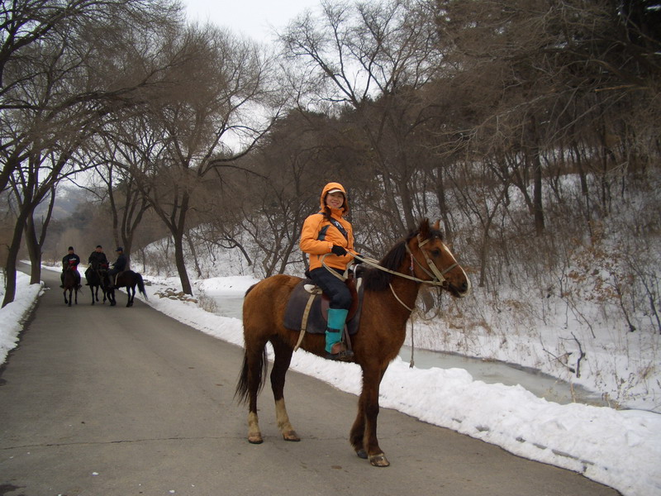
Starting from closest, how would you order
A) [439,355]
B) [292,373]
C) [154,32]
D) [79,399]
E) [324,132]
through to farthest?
[79,399] → [292,373] → [439,355] → [154,32] → [324,132]

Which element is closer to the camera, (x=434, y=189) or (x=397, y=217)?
(x=397, y=217)

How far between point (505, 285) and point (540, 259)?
1.49 metres

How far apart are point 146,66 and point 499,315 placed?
516 inches

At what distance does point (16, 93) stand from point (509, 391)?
69.2 ft

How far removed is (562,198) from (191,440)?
19117 mm

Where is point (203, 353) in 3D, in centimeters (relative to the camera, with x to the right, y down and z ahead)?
(-281, 233, 1127)

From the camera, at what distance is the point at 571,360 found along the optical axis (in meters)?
9.52

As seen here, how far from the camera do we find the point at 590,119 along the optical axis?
1553 centimetres

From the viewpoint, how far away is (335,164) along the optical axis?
2377 centimetres

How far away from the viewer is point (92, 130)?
43.1ft

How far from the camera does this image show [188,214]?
1310 inches

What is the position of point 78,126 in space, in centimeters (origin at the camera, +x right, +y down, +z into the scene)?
(-635, -305, 1280)

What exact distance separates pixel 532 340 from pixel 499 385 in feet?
18.6

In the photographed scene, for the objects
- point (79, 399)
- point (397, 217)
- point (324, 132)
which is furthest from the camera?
point (324, 132)

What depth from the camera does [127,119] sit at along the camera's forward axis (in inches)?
580

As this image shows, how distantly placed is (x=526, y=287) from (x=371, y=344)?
13.0 m

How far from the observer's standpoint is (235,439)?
5.50m

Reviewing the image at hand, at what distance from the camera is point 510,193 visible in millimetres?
26406

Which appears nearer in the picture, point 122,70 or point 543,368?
point 543,368

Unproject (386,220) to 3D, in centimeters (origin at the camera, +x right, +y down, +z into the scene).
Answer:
(230, -114, 2097)

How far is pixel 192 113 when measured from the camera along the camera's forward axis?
1741cm

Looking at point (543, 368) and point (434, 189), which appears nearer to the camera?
point (543, 368)
